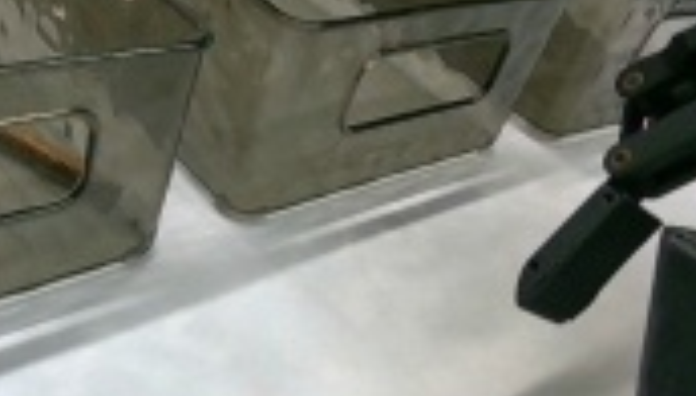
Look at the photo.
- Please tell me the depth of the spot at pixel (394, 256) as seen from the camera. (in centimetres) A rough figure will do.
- 31 cm or so.
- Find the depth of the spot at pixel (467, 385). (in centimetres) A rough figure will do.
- Close to 27 cm.
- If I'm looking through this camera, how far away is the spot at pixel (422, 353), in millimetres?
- Estimated at 275 mm.
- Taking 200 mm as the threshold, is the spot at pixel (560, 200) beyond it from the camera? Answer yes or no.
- Yes
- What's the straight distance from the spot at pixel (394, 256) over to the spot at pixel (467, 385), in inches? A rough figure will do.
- Somewhere around 2 in.
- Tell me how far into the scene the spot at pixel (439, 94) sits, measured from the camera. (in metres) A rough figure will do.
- About 0.36 m from the camera.
